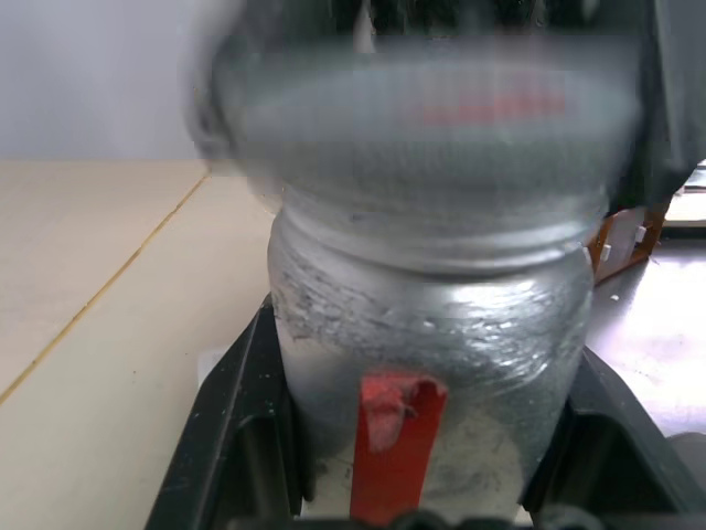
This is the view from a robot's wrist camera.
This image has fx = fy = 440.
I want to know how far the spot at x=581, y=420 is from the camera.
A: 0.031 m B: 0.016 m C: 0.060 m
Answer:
C
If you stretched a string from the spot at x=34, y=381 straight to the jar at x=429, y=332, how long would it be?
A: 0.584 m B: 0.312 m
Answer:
B
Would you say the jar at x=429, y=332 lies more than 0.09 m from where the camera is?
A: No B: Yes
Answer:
A
